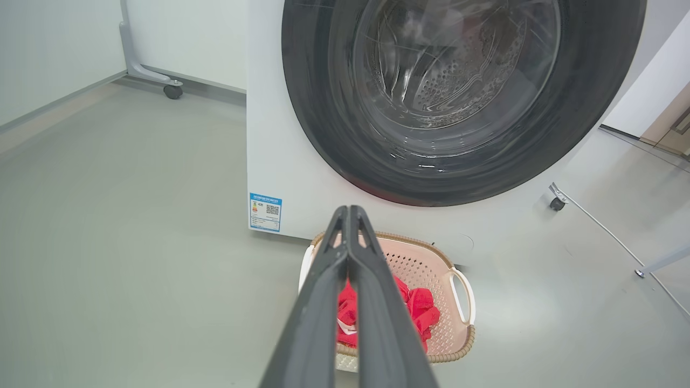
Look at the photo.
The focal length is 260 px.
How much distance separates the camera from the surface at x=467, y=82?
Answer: Around 0.444 m.
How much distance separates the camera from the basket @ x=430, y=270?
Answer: Around 0.553 m.
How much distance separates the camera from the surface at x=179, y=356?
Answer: Around 0.422 m.
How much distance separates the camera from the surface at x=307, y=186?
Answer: Around 0.540 m.
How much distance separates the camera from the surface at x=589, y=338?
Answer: Around 0.684 m.
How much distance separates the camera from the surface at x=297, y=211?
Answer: Around 0.584 m.
